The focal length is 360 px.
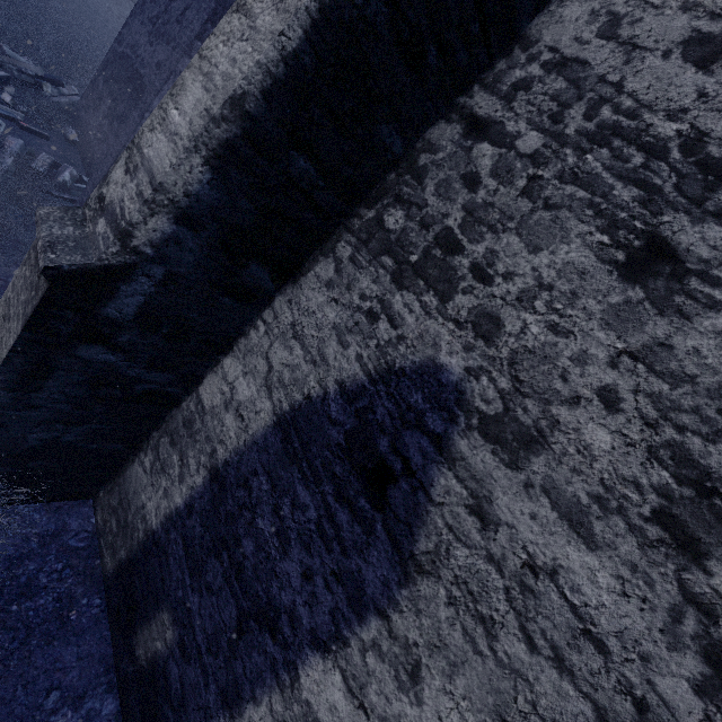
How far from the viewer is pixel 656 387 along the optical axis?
1.43 meters

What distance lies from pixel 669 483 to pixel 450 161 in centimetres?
195

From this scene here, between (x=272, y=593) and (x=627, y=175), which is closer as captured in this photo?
(x=627, y=175)

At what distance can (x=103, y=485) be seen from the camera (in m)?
3.37

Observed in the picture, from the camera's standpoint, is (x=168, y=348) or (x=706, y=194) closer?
(x=706, y=194)

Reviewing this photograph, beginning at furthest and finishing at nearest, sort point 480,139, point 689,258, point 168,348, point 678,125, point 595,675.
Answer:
point 168,348
point 480,139
point 678,125
point 689,258
point 595,675

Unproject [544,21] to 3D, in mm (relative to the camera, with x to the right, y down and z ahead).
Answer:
(1041, -1926, 2051)

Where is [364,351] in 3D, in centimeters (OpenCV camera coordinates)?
(2, -6, 219)

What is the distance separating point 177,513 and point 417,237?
2644 mm

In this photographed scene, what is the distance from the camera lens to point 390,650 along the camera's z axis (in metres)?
1.73

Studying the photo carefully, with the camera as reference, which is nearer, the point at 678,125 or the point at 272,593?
the point at 678,125

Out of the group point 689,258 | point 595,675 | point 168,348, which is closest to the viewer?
point 595,675

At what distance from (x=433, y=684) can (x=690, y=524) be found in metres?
1.25

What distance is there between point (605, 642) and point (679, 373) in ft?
3.45

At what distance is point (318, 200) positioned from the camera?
231 cm

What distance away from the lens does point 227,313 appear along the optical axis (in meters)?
2.63

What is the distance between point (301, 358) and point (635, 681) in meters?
2.14

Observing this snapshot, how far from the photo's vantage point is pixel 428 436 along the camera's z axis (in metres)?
1.87

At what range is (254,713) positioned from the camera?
2.03 m

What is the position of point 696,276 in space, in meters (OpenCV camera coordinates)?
(1.34, -0.34, 1.44)

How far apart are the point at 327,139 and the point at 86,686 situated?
400 cm

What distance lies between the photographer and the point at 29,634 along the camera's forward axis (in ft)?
8.30

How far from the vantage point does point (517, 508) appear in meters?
1.59
